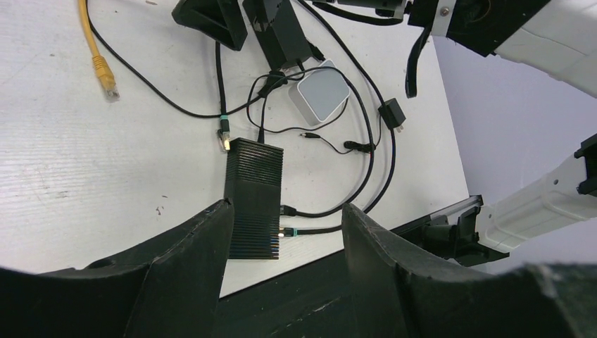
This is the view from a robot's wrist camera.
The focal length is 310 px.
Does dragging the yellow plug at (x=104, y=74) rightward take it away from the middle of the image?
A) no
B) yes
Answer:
A) no
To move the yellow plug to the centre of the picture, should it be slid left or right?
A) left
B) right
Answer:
B) right
